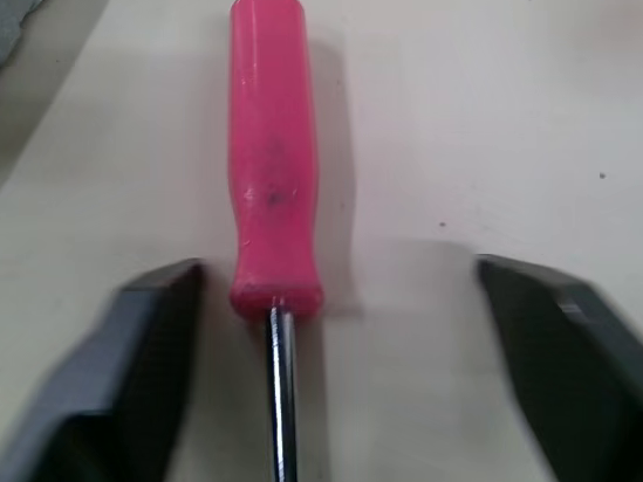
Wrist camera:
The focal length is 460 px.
Guess how far the metal shaft seen at 282,424 is from the lens. Answer in centimeters.
Answer:
roughly 7.9 cm
I'd like to know the distance between the pink handle seen at 273,153 and the metal shaft seen at 282,424. Answer in centimeters.
Answer:
roughly 5.3 cm
Report the depth value at the spot at 294,276. Answer in centimeters.
Answer:
roughly 8.8 cm
How far away from the viewer does the pink handle seen at 273,153 sit? Answer in centimeters.
Answer:
roughly 9.7 cm
How far is the spot at 315,50 from me, looking through this camera? Answer in centimeters.
Answer:
roughly 12.5 cm
Let me check the distance from the spot at 81,187 to the spot at 20,214. Answer in centimeters.
Answer:
roughly 1.4 cm
How far is the spot at 294,276 to the spot at 172,150? Answer in centimeters.
Answer:
roughly 4.7 cm
Is the spot at 177,85 nearer the camera than the spot at 59,261 is? Reply YES or NO.
Answer:
NO
